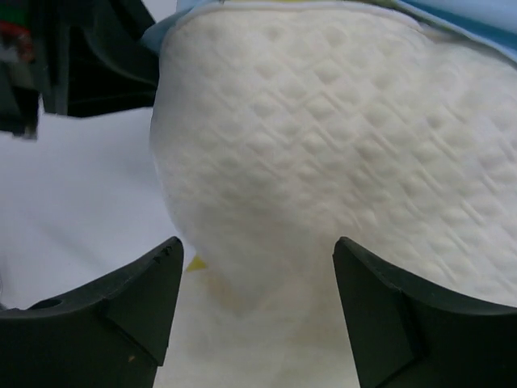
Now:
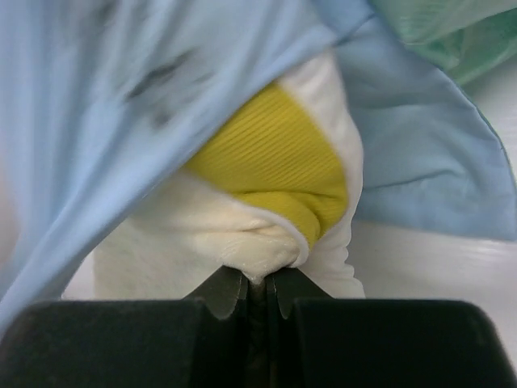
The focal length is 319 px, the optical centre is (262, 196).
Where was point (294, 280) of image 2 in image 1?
on the gripper
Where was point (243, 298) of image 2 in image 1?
on the gripper
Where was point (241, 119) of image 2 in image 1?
out of view
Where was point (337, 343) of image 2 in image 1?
on the gripper
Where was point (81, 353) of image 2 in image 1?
on the gripper
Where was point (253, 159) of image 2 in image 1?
out of view
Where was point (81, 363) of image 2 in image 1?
on the gripper
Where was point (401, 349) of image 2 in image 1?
on the gripper
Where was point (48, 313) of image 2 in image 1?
on the gripper
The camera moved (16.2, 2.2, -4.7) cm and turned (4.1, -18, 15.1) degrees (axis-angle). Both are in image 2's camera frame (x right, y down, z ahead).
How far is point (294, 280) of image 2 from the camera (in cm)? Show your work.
In image 1: it moves with the camera, so can't triangulate
Depth by eye ~ 9.2 cm
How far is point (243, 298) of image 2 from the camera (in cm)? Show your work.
In image 1: it moves with the camera, so can't triangulate
Depth by eye ~ 7.8 cm
